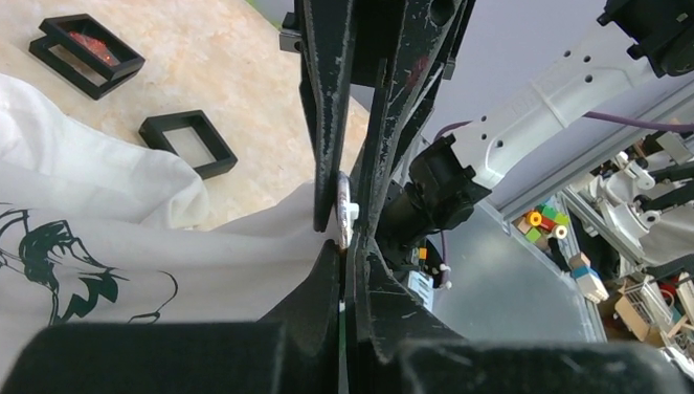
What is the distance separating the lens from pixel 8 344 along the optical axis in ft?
0.88

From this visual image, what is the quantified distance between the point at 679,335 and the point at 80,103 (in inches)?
144.79

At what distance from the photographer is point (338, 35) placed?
5.79 inches

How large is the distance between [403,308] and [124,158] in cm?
37.9

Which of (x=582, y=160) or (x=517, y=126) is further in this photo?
(x=582, y=160)

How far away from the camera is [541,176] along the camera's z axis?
850 millimetres

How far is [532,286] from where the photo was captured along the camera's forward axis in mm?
813

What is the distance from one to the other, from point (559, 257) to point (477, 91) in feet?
1.37

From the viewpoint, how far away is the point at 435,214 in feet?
1.72

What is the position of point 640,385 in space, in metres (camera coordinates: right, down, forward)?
(0.021, 0.013, 0.031)

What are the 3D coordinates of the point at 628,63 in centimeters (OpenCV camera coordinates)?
(25.7, -12.2, 40.4)

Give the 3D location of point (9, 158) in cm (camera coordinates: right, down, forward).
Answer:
(-24.1, -2.7, 32.2)

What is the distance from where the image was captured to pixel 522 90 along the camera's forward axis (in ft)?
1.55

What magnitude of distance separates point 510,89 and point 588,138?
0.551 ft

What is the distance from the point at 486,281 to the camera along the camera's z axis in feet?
2.33

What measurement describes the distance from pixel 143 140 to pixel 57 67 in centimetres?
9.6

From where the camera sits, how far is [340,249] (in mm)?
134

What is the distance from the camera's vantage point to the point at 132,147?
0.41 meters

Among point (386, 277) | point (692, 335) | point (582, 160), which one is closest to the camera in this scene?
point (386, 277)

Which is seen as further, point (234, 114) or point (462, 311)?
point (462, 311)

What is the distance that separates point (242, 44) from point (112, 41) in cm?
21.9

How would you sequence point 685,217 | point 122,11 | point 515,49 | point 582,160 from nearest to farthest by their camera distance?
1. point 122,11
2. point 515,49
3. point 582,160
4. point 685,217

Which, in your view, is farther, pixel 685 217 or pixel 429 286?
pixel 685 217
